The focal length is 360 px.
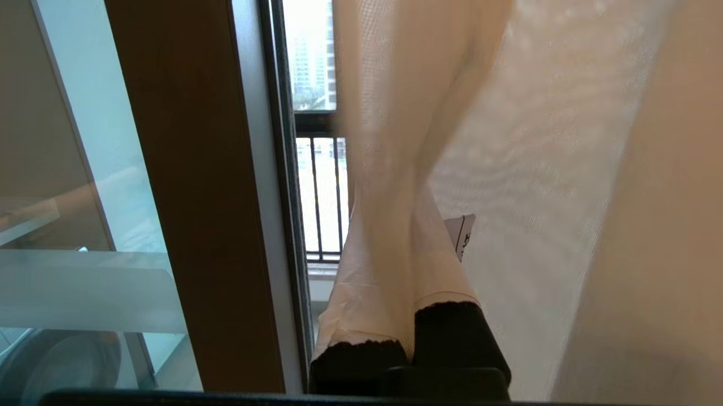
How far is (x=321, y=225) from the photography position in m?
2.111
